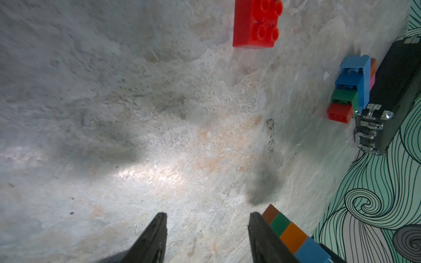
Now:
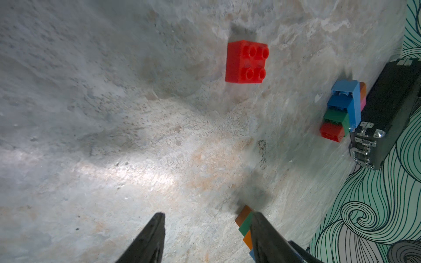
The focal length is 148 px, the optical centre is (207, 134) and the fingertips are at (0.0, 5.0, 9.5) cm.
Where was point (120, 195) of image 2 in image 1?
[120, 175]
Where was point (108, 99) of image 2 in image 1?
[100, 55]
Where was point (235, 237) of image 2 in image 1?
[242, 225]
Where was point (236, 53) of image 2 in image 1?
[247, 8]
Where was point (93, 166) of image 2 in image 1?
[86, 139]
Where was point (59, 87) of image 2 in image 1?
[38, 35]
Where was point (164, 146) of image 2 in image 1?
[167, 119]
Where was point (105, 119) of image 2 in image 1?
[98, 81]
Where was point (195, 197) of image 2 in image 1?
[202, 180]
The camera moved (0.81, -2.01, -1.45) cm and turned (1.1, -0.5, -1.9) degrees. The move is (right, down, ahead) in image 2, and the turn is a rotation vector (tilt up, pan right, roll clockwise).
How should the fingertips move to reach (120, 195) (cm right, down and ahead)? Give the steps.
In image 1: (120, 175)
Lens distortion: small
Without the rotation = (120, 175) rotated by (-1.1, 0.5, 1.9) degrees = (120, 175)
Parallax in y = 175 − 195 = -20 px
Pixels from centre = 175 − 134 = 41 px
Depth = (focal length × move down − pixels from centre × move ahead) / parallax = (148 × (-2.01) − 41 × (-1.45)) / (-20) = (-297.48 − (-59.45)) / (-20) = -238.03 / (-20) = 11.9 cm
Right of the camera ≈ -7.0 cm
Down from the camera ≈ 4.6 cm
Offset = (right, down, depth) − fingertips = (-7.0, 4.6, 11.9) − (0.0, 5.0, 9.5) = (-7.0, -0.4, 2.4) cm
If I closed now, would that point be between the fingertips? no
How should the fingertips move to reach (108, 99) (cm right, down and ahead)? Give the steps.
In image 1: (100, 55)
Lens distortion: small
Without the rotation = (100, 55) rotated by (-1.1, 0.5, 1.9) degrees = (106, 56)
Parallax in y = 56 − 99 = -43 px
Pixels from centre = 56 − 134 = -78 px
Depth = (focal length × move down − pixels from centre × move ahead) / parallax = (148 × (-2.01) − (-78) × (-1.45)) / (-43) = (-297.48 − 113.1) / (-43) = -410.58 / (-43) = 9.5 cm
Right of the camera ≈ -6.4 cm
Down from the camera ≈ -2.1 cm
Offset = (right, down, depth) − fingertips = (-6.4, -2.1, 9.5) − (0.0, 5.0, 9.5) = (-6.4, -7.1, 0.0) cm
If I closed now, would that point be between the fingertips? no
